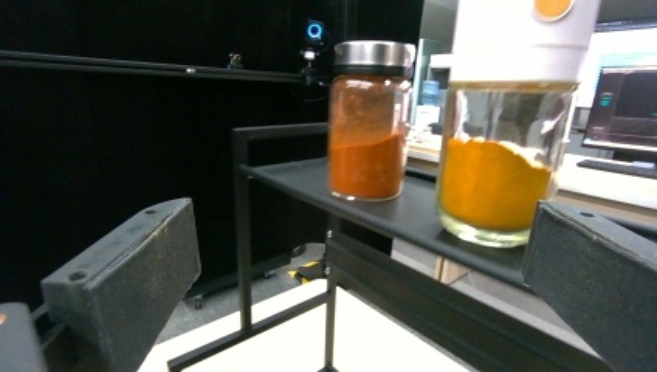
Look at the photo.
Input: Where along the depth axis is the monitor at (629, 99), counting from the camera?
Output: around 56.3 inches
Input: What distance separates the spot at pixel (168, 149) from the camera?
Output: around 46.2 inches
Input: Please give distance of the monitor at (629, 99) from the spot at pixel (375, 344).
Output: around 64.5 inches
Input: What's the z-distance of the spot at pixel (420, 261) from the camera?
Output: around 82.0 inches
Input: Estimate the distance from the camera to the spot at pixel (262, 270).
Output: around 64.9 inches
